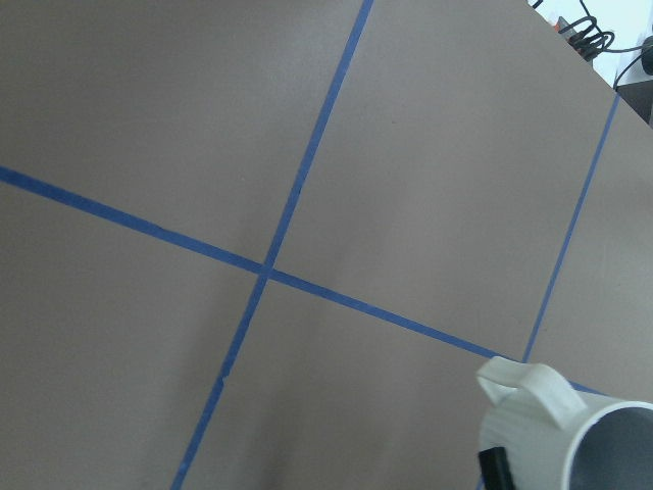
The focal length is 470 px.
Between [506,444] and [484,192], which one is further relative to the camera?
[484,192]

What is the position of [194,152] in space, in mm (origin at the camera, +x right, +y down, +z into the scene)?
(-109, -78, 390)

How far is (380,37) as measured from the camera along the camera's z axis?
46.3cm

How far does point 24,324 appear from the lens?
0.34 metres

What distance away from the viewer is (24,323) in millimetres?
345

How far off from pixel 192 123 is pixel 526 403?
1.031 feet

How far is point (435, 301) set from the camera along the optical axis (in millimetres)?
537

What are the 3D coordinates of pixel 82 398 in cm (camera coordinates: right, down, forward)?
(-19.0, 11.7, 36.8)

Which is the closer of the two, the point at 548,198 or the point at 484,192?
the point at 484,192

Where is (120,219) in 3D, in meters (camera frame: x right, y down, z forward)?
(-0.160, -0.022, 0.369)

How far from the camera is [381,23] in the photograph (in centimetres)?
46.2

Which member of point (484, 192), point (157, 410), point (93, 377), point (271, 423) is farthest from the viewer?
point (484, 192)

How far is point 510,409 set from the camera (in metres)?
0.26

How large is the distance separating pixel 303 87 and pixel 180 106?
11.3 cm

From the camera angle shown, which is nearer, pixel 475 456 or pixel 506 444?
pixel 506 444

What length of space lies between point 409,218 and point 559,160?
0.25 meters

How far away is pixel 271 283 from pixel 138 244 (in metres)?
0.12

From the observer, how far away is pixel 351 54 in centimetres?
45.0

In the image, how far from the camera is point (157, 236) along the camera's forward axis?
1.258 ft

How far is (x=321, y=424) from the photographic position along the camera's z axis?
0.48 meters

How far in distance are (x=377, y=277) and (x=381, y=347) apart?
0.08m

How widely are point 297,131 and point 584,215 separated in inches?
17.49

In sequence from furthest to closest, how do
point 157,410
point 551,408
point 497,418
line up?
1. point 157,410
2. point 497,418
3. point 551,408
